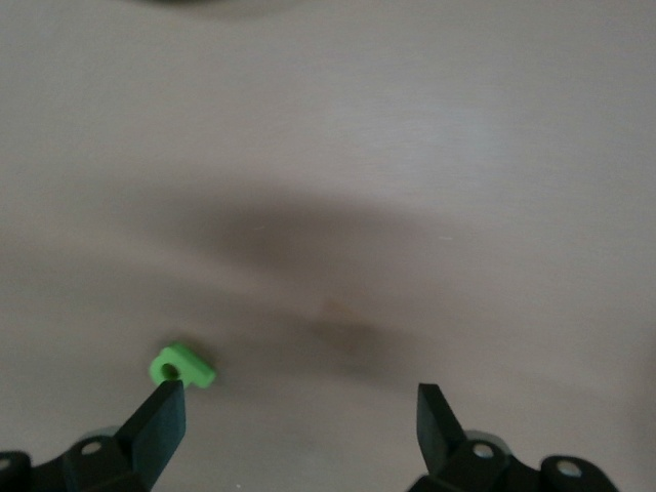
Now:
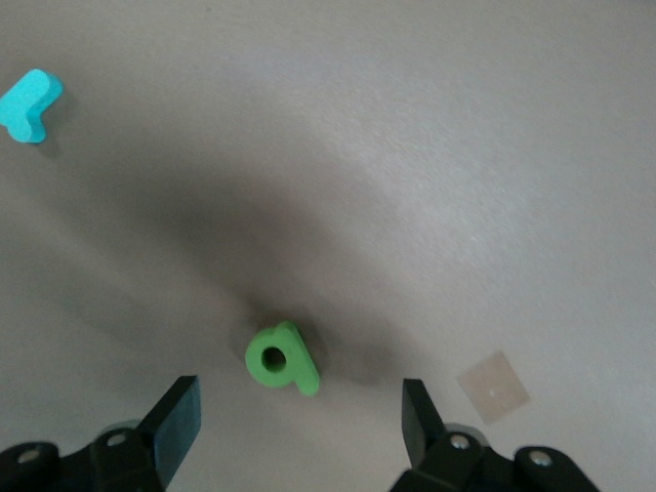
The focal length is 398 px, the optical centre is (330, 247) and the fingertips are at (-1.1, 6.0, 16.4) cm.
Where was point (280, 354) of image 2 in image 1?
[178, 367]
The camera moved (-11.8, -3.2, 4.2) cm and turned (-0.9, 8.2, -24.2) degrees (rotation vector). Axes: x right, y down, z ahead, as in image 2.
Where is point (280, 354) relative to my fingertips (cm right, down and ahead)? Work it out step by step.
In image 1: (178, 367)
Lens distortion: small
Corrected for the turn = (178, 367) rotated by (0.9, -8.2, 24.2) degrees = (72, 279)
Disparity in x = 72 − 280 = -208 px
Pixels from centre = 72 − 330 = -258 px
Depth = (focal length × move right − pixels from centre × move ahead) ÷ disparity = (398 × (-11.8) − (-258) × 4.2) ÷ (-208) = (-4696.4 − (-1083.6)) ÷ (-208) = -3612.8 ÷ (-208) = 17.4 cm
Right of the camera = (x − centre x) × depth ÷ focal length = (280 − 330) × 17.4 ÷ 398 = -2.2 cm
Down from the camera = (y − centre y) × depth ÷ focal length = (354 − 247) × 17.4 ÷ 398 = 4.7 cm
Offset = (right, down, depth) − fingertips = (-2.2, 4.7, 17.4) − (-1.1, 6.0, 16.4) = (-1.1, -1.3, 1.0) cm
Between the fingers? maybe
